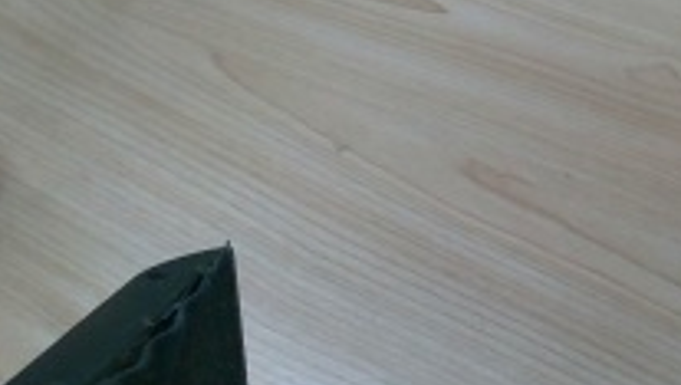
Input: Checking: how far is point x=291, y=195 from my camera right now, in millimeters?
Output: 204
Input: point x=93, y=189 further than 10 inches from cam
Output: nope
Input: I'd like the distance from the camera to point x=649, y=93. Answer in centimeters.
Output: 20.4
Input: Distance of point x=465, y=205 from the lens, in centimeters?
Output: 19.3
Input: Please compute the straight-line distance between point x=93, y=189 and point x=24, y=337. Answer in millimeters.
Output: 45
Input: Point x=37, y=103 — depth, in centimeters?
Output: 23.8
